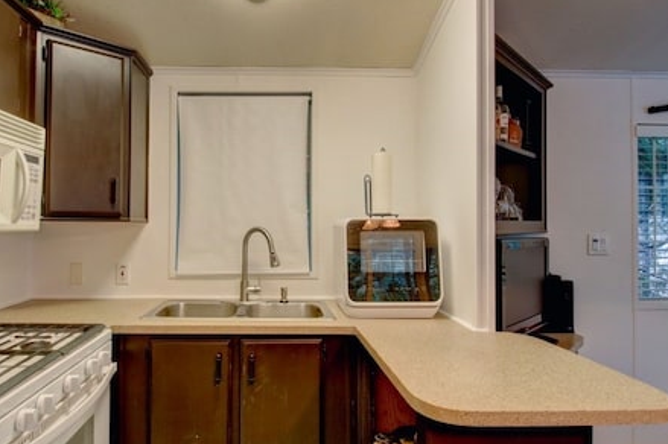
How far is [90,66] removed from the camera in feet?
5.33

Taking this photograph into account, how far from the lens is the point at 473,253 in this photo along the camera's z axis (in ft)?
5.15

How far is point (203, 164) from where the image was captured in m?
2.12

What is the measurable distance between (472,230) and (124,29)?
176cm

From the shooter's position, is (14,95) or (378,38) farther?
(378,38)

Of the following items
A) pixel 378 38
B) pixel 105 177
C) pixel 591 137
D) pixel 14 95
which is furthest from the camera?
pixel 591 137

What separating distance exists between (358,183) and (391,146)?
0.27m

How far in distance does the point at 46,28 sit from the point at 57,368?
1322 millimetres

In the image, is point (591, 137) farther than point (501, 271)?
Yes

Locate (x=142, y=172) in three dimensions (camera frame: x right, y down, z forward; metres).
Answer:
(-0.98, -0.25, 1.96)

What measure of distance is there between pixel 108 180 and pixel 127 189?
100 mm

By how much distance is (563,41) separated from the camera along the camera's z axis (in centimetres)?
212

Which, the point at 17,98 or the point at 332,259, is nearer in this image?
the point at 17,98

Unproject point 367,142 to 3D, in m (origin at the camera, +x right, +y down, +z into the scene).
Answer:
(0.16, -0.43, 2.26)

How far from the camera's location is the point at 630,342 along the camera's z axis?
7.89 ft

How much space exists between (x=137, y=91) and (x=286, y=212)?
3.15ft

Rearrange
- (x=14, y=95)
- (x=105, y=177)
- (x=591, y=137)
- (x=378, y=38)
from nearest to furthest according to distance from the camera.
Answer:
(x=14, y=95), (x=105, y=177), (x=378, y=38), (x=591, y=137)

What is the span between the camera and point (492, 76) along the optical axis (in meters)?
1.52

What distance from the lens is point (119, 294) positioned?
6.70 ft

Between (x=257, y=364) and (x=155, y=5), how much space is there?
1.59m

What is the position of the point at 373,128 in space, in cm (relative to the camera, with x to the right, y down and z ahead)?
(20, -51, 226)

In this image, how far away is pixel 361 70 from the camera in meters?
2.23

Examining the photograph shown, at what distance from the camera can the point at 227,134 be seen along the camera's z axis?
2138 millimetres
